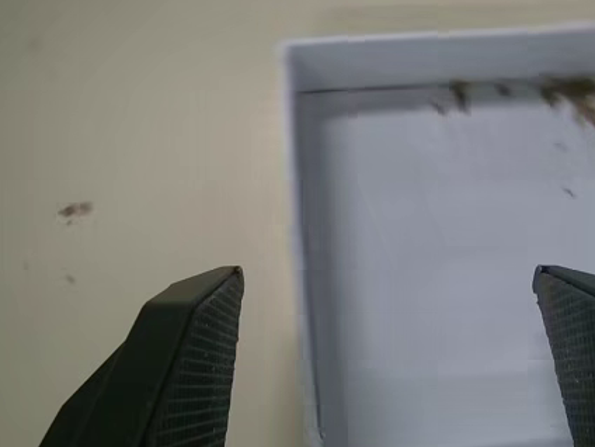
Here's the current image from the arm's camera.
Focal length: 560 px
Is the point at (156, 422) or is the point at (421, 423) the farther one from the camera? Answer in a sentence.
Of the point at (156, 422) and the point at (421, 423), the one sitting further away is the point at (421, 423).
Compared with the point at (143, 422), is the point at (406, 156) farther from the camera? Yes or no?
Yes
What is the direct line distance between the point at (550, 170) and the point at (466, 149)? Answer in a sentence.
Going straight from the point at (550, 170) to the point at (466, 149) covers 1.0in.
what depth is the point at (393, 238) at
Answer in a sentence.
In camera coordinates, the point at (393, 238) has a depth of 6.0in.
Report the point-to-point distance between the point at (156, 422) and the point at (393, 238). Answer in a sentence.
The actual distance between the point at (156, 422) and the point at (393, 238) is close to 3.9in.
